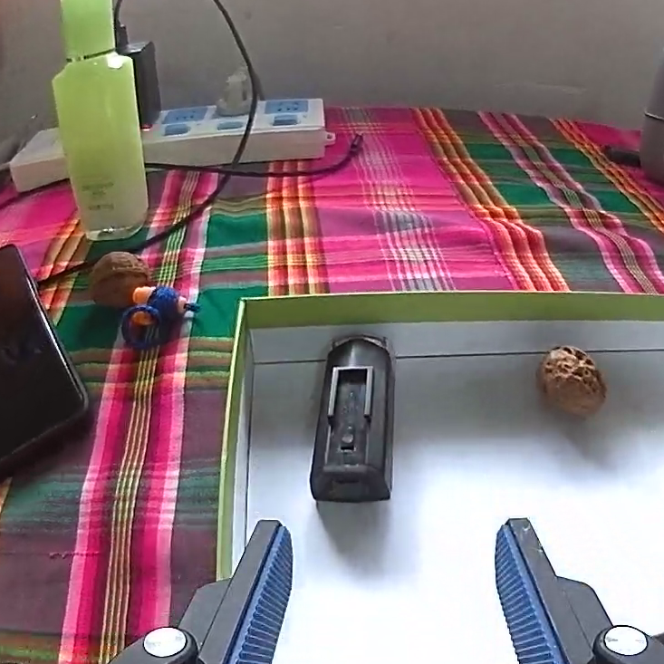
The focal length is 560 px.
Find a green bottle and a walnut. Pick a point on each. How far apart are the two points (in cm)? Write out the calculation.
Green bottle: at (99, 121), depth ≈ 24.9 cm
Walnut: at (572, 381), depth ≈ 21.3 cm
Offset in the image plane ≈ 27.2 cm
Depth offset = 24.9 - 21.3 = 3.6 cm
Total distance = √(offset in the image plane² + depth offset²) = √(27.2² + 3.6²) = 27.4 cm
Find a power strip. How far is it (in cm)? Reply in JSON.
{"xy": [230, 126], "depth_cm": 37.4}
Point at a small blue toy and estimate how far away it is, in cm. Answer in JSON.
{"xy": [153, 312], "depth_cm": 23.0}
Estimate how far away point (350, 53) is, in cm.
49.7
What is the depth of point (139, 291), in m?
0.236
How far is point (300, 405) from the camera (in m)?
0.220
